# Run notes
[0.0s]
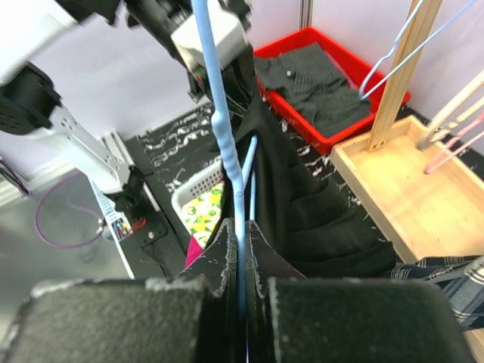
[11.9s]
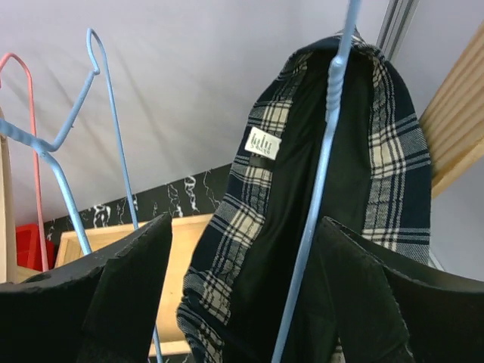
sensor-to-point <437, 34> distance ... 43.0 cm.
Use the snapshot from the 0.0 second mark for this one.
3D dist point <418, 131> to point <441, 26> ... 23.8 cm.
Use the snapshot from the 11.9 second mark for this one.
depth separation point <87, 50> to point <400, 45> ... 11.5 cm.
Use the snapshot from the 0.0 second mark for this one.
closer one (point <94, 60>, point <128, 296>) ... Point <128, 296>.
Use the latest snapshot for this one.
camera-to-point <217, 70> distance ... 48.0 cm.
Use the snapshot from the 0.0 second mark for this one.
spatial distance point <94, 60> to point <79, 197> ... 35.9 cm.
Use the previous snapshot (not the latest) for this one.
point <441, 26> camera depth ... 62.5 cm.
